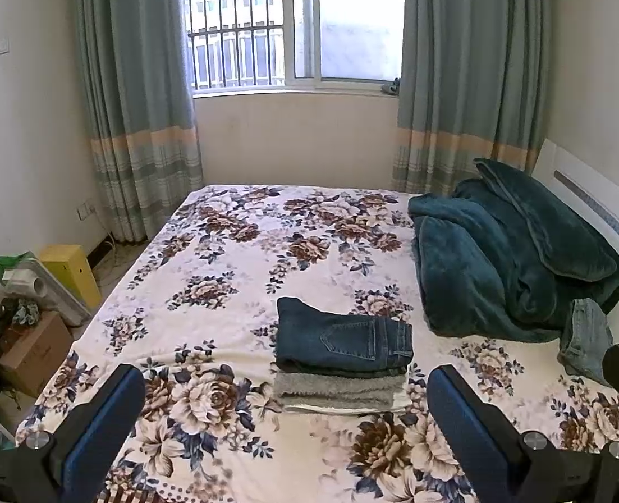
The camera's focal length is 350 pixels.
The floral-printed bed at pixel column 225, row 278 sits 1.13 m from the camera.
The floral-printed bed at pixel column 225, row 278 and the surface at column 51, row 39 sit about 1.97 m from each other.
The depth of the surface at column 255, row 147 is 2.03 m.
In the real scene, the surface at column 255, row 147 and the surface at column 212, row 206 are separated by 0.61 m, point to point.
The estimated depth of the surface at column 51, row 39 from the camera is 1.37 m.
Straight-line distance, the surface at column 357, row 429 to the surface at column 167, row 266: 0.88 m.
